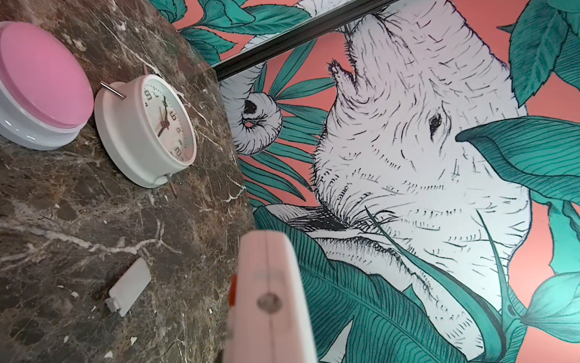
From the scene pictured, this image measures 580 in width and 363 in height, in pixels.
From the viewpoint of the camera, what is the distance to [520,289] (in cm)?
67.6

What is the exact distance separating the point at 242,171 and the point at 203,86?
0.21 meters

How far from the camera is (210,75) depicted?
698 millimetres

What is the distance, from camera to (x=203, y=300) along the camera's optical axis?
37.1cm

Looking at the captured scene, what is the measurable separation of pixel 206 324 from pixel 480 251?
0.63 metres

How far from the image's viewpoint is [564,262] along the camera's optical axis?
0.67m

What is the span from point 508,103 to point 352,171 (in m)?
0.36

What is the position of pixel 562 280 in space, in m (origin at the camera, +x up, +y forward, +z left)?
(-0.199, 0.665, -0.571)

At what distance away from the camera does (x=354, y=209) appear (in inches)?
29.25

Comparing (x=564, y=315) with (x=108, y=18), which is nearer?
(x=108, y=18)

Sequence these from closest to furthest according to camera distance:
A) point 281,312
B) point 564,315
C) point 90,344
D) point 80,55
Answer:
point 281,312, point 90,344, point 80,55, point 564,315

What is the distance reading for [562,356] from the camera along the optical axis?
25.97 inches

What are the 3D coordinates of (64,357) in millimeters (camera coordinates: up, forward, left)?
(-113, 178, 155)

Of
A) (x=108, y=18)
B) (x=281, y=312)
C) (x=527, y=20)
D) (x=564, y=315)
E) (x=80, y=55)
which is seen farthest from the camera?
(x=527, y=20)

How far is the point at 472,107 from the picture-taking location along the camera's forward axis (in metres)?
0.72

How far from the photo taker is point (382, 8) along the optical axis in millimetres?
769

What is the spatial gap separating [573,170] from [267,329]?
0.85 m

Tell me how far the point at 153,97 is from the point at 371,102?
57.3 centimetres

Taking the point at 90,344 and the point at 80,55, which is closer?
the point at 90,344

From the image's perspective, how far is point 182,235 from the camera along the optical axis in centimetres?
36.8

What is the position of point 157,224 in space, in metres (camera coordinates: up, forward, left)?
(-0.047, 0.323, 0.156)

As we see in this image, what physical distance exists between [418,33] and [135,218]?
2.469 ft

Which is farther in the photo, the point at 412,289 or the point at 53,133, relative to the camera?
the point at 412,289
